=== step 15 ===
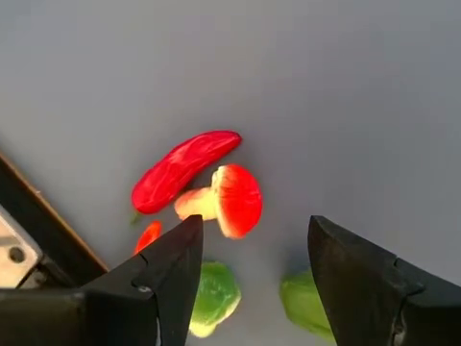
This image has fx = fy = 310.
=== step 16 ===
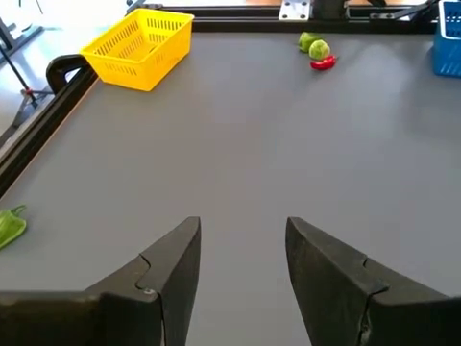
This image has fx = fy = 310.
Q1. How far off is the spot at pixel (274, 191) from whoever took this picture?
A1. about 0.320 metres

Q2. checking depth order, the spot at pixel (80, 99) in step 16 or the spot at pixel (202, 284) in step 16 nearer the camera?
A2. the spot at pixel (202, 284) in step 16

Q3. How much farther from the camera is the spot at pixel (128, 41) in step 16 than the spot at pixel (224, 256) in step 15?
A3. 0.351 metres

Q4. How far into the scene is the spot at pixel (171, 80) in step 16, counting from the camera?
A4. about 0.465 metres

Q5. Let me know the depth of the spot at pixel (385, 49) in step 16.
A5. about 0.484 metres

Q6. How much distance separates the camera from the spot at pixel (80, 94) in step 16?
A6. about 0.453 metres

